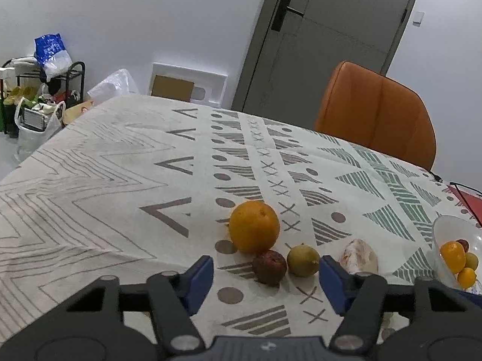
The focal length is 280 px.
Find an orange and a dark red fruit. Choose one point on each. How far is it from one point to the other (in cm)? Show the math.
Orange: at (254, 226), depth ≈ 20.3 cm
Dark red fruit: at (269, 265), depth ≈ 19.5 cm
Gap in the image plane ≈ 2.9 cm
Depth gap = 20.3 − 19.5 = 0.8 cm
Straight-line distance = √(gap in the image plane² + depth gap²) = √(2.9² + 0.8²) = 3.0 cm
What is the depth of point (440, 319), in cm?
6.0
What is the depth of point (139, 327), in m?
0.137
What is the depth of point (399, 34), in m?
1.417
